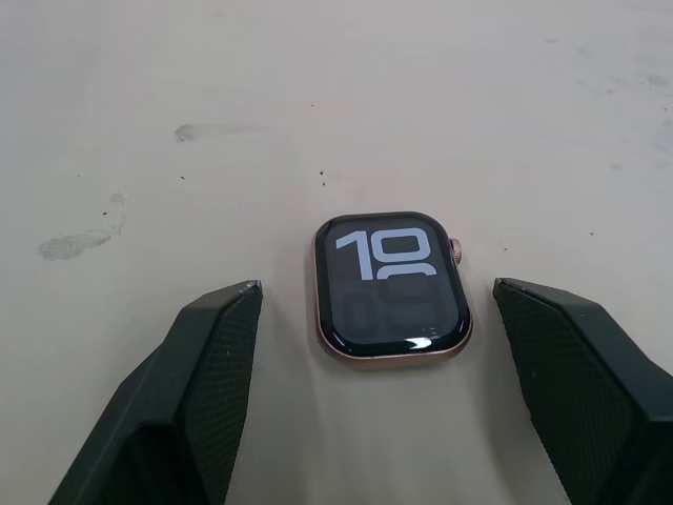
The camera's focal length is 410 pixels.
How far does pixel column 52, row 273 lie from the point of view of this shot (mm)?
108 mm

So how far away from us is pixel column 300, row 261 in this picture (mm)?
110 mm

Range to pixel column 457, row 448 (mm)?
86 mm

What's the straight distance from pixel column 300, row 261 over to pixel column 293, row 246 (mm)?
5 mm

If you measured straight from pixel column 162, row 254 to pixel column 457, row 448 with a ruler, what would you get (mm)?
87 mm

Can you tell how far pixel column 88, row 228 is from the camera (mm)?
116 mm

